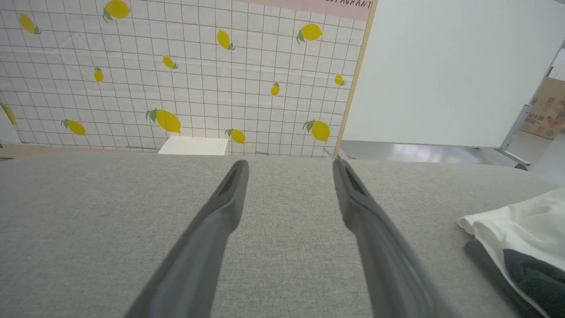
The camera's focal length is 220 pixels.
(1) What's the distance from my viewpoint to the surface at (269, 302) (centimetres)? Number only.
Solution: 17.2
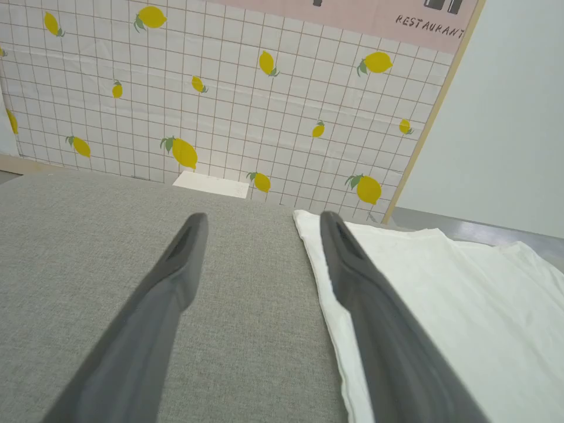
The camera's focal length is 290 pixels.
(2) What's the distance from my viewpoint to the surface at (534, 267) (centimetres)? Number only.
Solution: 41.8
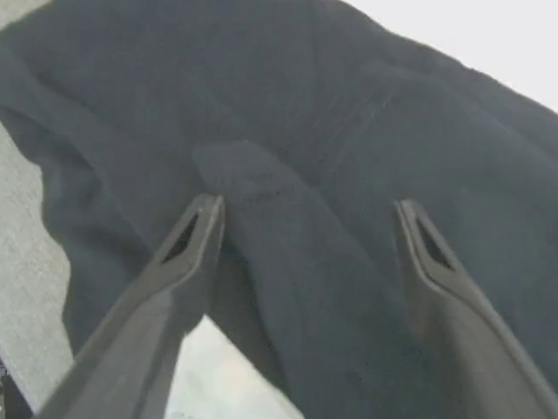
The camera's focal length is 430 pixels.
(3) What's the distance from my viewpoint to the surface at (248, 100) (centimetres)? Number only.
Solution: 14.0
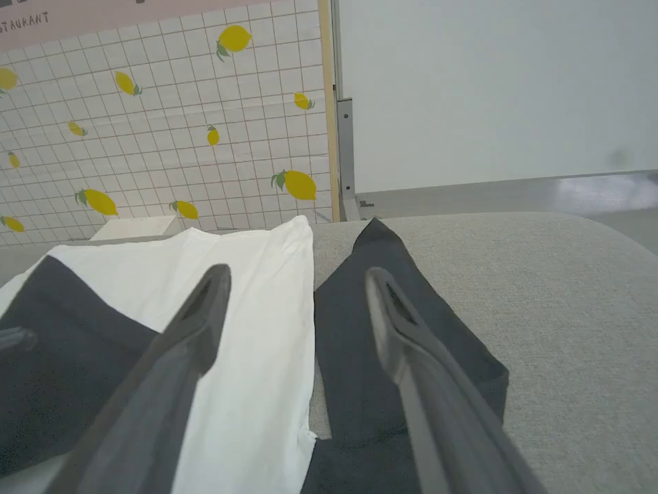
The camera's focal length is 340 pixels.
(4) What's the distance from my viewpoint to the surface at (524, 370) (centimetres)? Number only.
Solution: 23.9
